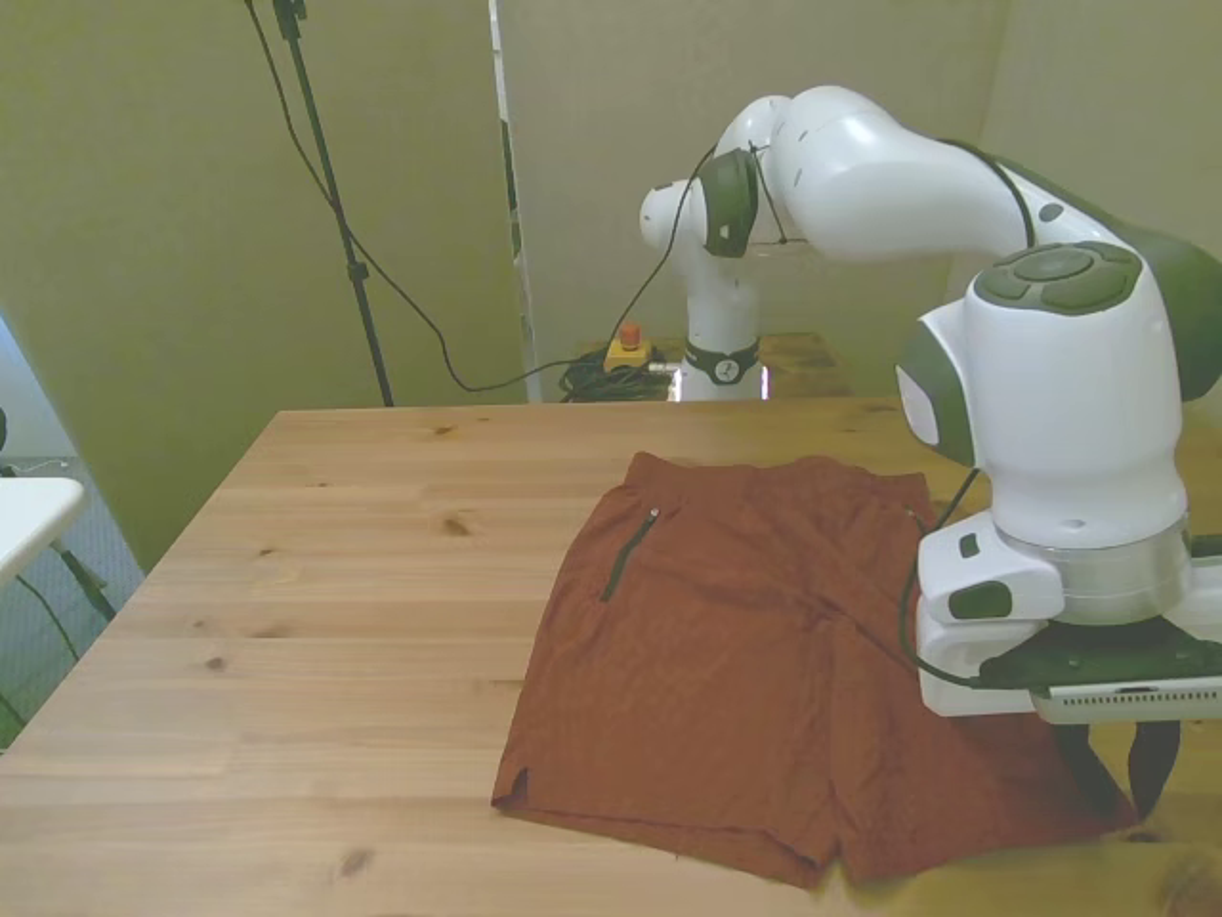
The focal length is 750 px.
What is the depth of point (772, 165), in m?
0.64
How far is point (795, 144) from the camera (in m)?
0.61
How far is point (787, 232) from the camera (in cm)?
74.6
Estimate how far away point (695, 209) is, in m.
0.76
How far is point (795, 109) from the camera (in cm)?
63.0
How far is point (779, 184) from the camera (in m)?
0.63
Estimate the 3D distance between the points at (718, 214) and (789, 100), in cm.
12.0
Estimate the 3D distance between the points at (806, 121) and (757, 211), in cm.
12.6
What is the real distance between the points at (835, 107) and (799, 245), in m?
0.18
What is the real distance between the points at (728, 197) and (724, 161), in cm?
3.9
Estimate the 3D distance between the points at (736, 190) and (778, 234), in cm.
6.5
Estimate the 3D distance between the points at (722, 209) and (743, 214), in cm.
2.3
